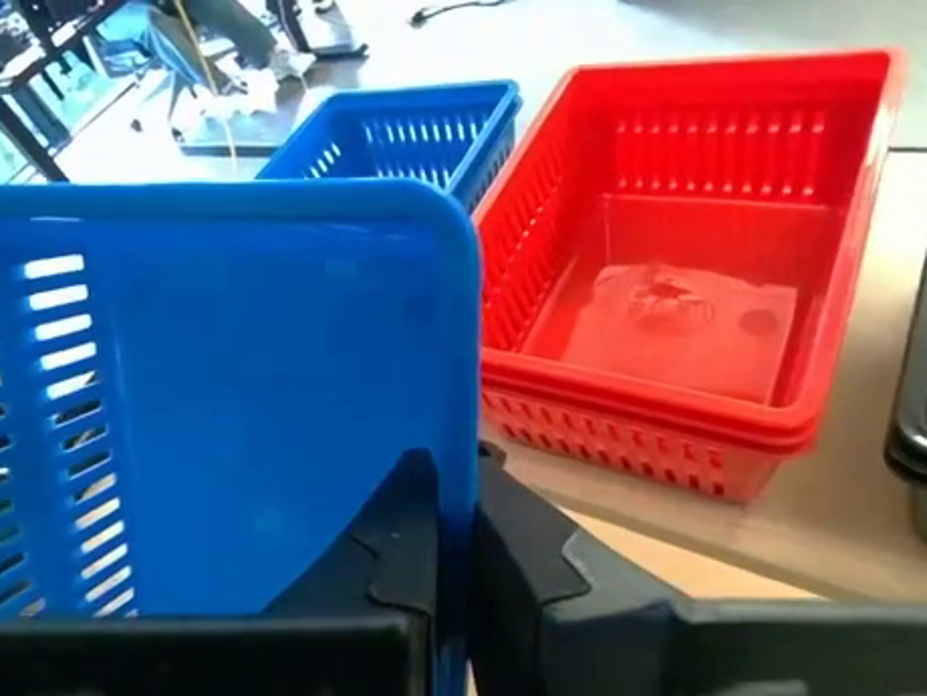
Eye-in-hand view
1. Should the camera swing right or left to carry the blue basket seen at 152,364 away from the centre of the view?
A) right
B) left
A) right
2. To get the blue basket seen at 152,364 centred in the shot as soon as possible, should the camera turn left or right?
A) right
B) left
B) left
